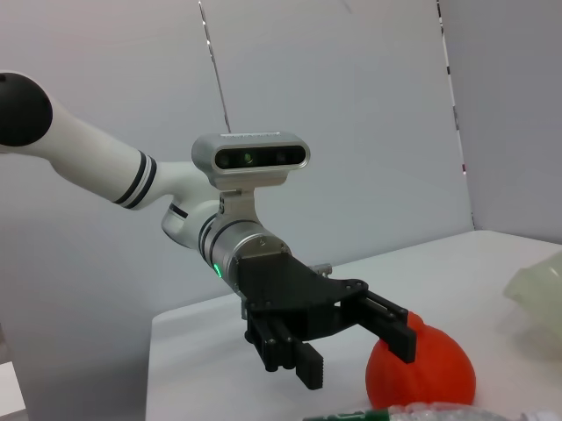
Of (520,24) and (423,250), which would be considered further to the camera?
(423,250)

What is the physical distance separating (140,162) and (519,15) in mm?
590

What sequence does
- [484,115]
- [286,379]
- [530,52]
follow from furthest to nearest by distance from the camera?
1. [484,115]
2. [530,52]
3. [286,379]

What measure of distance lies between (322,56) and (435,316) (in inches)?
18.77

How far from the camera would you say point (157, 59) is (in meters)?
0.813

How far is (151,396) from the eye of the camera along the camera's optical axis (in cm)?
56.0

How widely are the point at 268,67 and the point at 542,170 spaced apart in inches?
17.80

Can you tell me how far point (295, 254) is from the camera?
0.911 metres

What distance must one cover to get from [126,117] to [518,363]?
625 millimetres

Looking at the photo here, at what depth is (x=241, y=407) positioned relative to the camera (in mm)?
493

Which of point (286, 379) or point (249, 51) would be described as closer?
point (286, 379)

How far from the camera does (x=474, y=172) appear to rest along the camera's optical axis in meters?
0.955

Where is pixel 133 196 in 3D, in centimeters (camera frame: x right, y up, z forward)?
(-15.3, 1.6, 53.3)

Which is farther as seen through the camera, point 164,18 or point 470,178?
point 470,178

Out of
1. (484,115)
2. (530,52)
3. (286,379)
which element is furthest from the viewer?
(484,115)

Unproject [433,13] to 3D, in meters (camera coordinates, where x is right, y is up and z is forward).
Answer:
(0.253, 0.344, 0.929)

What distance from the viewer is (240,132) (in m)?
0.860

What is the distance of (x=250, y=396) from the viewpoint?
50.9 centimetres

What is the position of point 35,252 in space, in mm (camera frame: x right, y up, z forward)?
(-371, -60, 793)

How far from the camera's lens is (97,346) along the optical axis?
833 mm

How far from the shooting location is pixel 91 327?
82.7 cm

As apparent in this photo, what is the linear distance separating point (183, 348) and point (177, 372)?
71 millimetres

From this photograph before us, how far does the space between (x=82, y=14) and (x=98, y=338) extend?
48.6 centimetres
